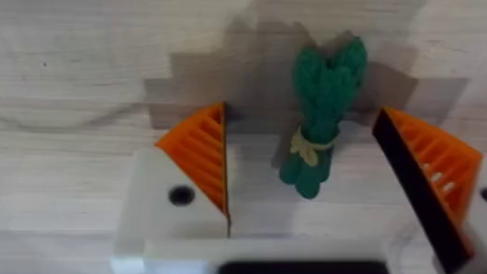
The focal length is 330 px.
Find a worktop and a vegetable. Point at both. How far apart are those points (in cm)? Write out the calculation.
Worktop: at (66, 38), depth ≈ 16.4 cm
Vegetable: at (322, 116), depth ≈ 17.0 cm
Gap in the image plane ≈ 13.2 cm
Depth gap = 17.0 − 16.4 = 0.6 cm
Straight-line distance = √(gap in the image plane² + depth gap²) = √(13.2² + 0.6²) = 13.2 cm
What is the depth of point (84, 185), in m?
0.222
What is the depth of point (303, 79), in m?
0.164
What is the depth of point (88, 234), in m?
0.252
